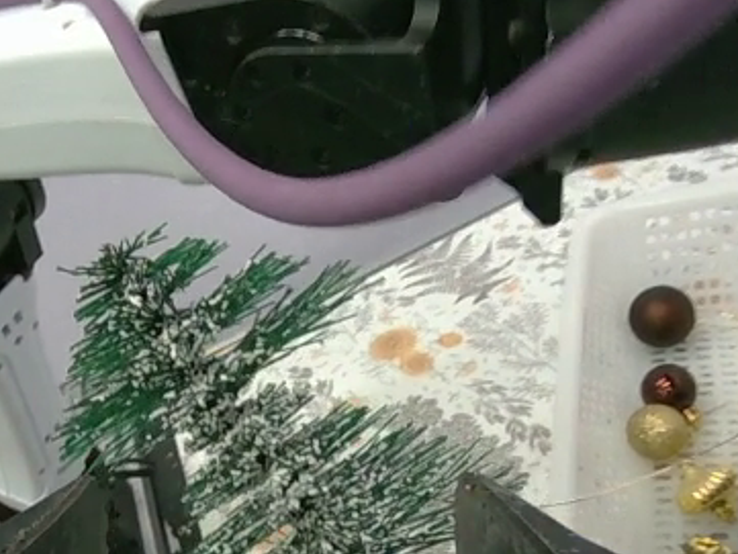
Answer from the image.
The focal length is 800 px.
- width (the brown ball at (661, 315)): 4.6 cm
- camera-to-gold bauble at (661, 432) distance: 53.1 cm
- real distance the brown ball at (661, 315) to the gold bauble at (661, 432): 10.8 cm
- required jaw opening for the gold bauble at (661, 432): 3.8 cm
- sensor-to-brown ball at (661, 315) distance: 59.3 cm
